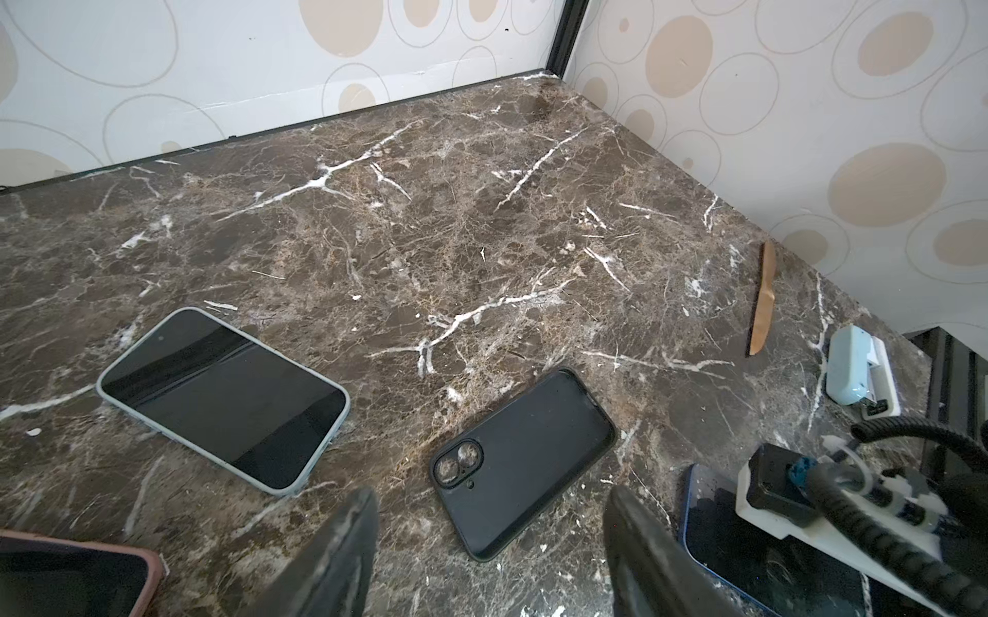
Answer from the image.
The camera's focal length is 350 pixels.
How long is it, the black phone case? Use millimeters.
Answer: 149 millimeters
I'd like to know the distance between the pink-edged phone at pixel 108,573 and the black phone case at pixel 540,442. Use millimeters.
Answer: 263 millimeters
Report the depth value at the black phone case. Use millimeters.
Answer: 278 millimeters
